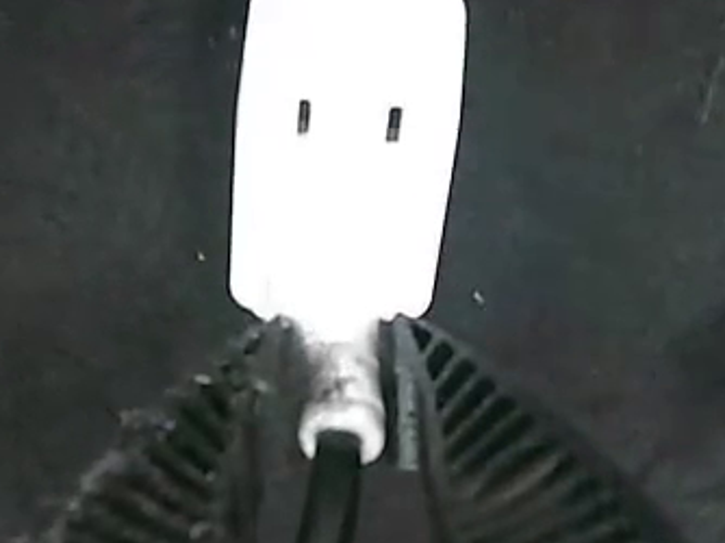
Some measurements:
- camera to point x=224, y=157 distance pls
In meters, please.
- 0.153 m.
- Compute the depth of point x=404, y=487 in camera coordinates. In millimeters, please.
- 186 mm.
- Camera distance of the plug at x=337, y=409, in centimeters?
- 11.6 cm.
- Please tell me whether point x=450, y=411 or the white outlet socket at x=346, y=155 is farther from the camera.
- The white outlet socket at x=346, y=155.
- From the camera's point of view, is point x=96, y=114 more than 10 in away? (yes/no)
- No.
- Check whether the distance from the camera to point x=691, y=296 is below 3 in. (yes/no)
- No.
